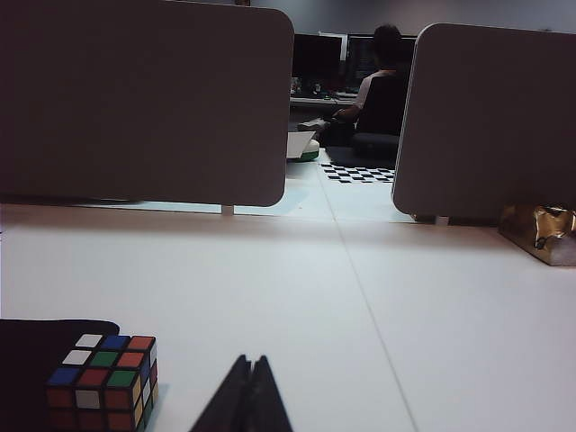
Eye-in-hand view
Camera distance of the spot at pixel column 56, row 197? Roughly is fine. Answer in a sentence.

Looking through the camera, the spot at pixel column 56, row 197 is about 0.77 m away.

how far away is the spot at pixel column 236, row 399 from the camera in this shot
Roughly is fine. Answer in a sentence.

The image puts the spot at pixel column 236, row 399 at a depth of 0.08 m.

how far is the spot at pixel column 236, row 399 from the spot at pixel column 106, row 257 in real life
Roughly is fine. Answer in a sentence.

The straight-line distance between the spot at pixel column 106, row 257 and the spot at pixel column 236, row 399 is 0.54 m.

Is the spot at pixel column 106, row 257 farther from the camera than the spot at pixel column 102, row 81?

No.

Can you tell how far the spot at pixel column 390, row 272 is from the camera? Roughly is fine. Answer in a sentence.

The image puts the spot at pixel column 390, row 272 at a depth of 0.59 m.

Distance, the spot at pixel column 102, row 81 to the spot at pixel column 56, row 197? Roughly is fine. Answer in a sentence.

The Euclidean distance from the spot at pixel column 102, row 81 to the spot at pixel column 56, row 197 measures 0.25 m.

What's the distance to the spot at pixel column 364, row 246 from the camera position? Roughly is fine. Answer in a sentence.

The camera is separated from the spot at pixel column 364, row 246 by 0.67 m.

